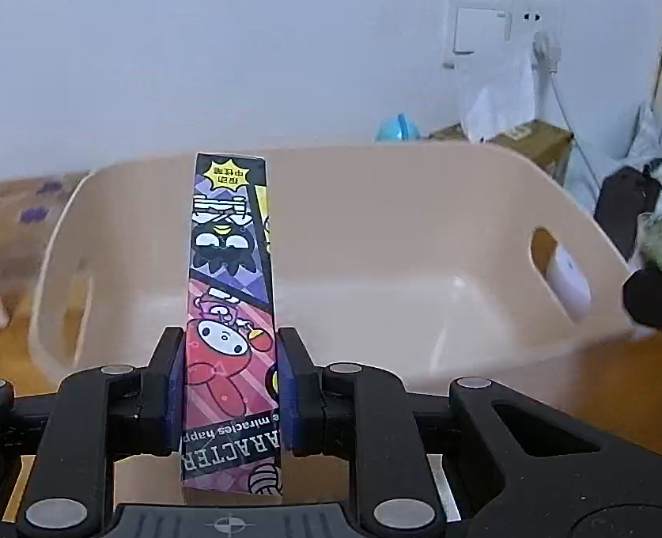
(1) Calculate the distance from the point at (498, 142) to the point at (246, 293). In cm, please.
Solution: Straight line: 43.4 centimetres.
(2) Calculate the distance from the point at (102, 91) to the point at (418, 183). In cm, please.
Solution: Straight line: 34.0 centimetres.
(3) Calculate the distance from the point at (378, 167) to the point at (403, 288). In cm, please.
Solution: Straight line: 10.1 centimetres.
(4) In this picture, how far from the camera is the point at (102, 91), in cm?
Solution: It's about 54.3 centimetres away.
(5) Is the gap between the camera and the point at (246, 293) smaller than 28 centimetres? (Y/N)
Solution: Y.
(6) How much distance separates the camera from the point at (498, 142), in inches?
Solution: Somewhere near 20.8 inches.
